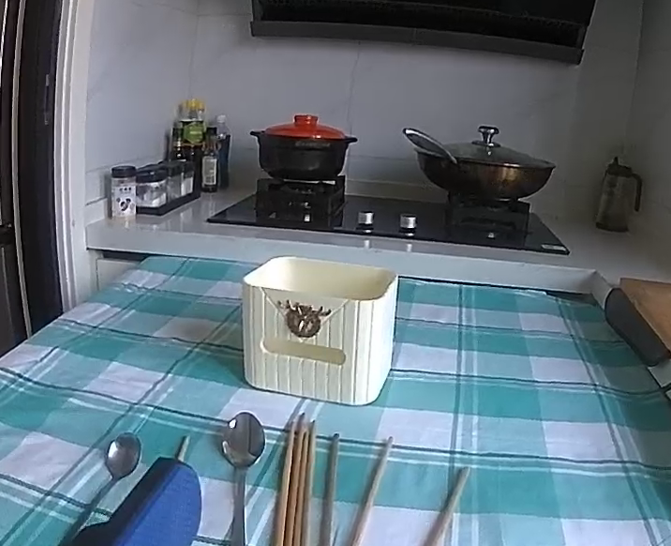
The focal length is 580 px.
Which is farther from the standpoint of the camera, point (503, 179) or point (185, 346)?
point (503, 179)

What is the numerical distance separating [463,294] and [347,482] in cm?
56.8

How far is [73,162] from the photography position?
105.7 centimetres

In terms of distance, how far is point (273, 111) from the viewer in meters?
1.588

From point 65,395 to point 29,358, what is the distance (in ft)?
0.400

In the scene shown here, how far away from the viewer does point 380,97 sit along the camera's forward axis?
5.036 ft

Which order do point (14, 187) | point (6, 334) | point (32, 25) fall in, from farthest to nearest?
point (6, 334)
point (14, 187)
point (32, 25)

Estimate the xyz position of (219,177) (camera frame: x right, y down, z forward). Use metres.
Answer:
(-0.333, -0.267, 1.602)

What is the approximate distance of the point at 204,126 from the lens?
1519 millimetres

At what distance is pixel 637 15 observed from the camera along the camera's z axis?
1338 mm

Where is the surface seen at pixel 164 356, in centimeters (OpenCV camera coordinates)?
(-22.4, 10.6, 72.2)

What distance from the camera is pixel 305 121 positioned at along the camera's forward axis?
130.9 cm

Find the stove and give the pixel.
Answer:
(391, 219)

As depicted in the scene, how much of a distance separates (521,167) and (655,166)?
1.265 feet

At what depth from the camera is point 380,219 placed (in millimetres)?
1276

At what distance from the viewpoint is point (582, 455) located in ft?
1.738

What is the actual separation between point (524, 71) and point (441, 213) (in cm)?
47.9

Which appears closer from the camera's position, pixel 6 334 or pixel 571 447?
pixel 571 447
